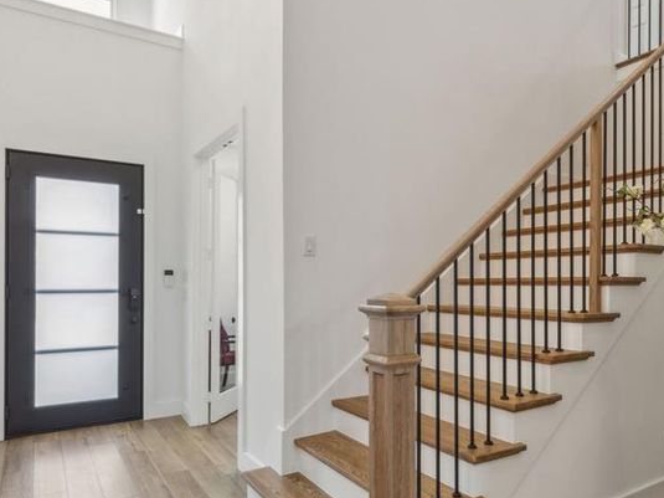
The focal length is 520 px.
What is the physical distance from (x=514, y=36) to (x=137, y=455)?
4.00m

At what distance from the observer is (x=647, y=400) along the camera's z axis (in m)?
2.58

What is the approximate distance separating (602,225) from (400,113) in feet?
4.46

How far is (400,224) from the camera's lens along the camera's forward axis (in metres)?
3.15

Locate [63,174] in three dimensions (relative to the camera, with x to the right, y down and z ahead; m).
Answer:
(-2.14, -0.59, 4.41)

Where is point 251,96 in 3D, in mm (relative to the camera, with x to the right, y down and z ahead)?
(-475, -916, 3250)

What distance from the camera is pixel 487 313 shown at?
2.59 meters

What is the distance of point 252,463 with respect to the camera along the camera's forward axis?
3.08 meters

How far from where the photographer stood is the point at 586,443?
231cm

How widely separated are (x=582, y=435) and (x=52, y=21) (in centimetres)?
482

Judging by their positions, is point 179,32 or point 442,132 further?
point 179,32

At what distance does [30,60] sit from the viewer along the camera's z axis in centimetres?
437

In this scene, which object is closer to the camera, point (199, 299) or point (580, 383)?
point (580, 383)

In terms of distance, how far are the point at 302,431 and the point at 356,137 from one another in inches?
65.8

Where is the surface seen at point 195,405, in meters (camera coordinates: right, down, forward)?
(-1.10, 1.29, 4.28)

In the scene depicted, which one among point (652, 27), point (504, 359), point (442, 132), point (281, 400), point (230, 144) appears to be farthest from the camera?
point (652, 27)

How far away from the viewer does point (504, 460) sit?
79.9 inches

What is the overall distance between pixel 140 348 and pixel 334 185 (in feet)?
8.50

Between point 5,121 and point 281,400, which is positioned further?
point 5,121

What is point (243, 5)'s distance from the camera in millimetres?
3431

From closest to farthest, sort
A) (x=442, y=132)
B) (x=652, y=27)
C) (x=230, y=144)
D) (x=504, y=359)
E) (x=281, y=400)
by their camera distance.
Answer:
(x=504, y=359) → (x=281, y=400) → (x=442, y=132) → (x=230, y=144) → (x=652, y=27)

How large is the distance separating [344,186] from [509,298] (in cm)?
119

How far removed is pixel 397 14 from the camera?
322cm
